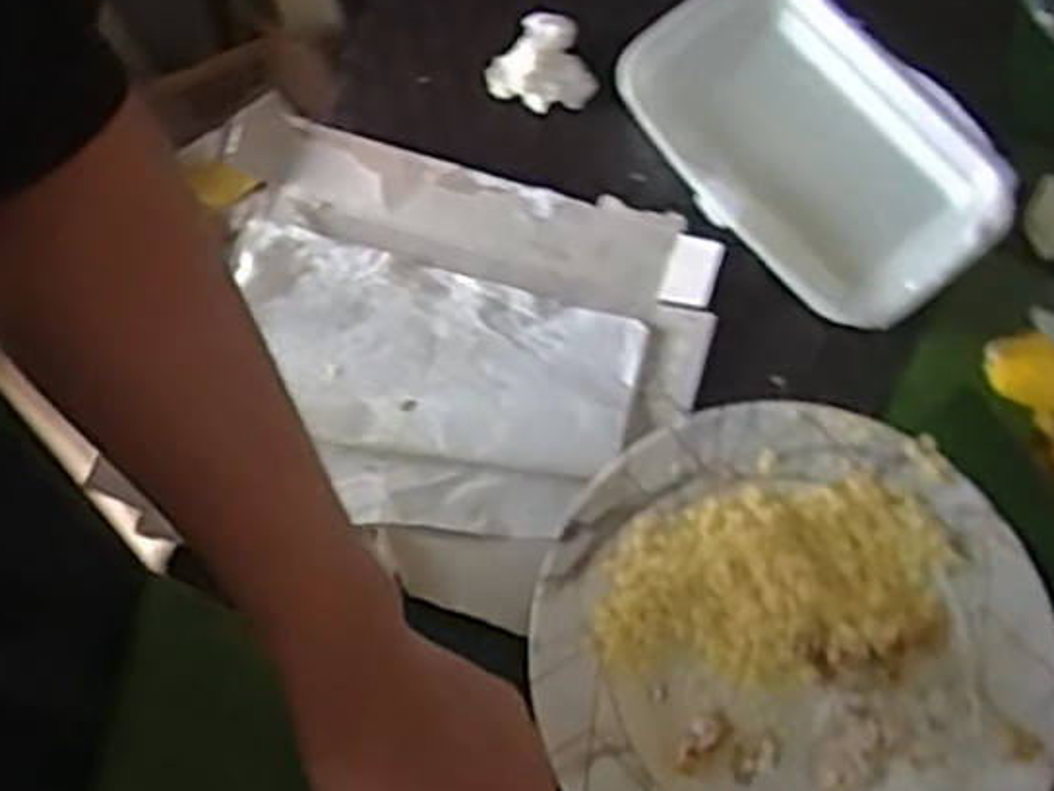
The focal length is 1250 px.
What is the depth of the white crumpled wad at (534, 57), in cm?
64.6
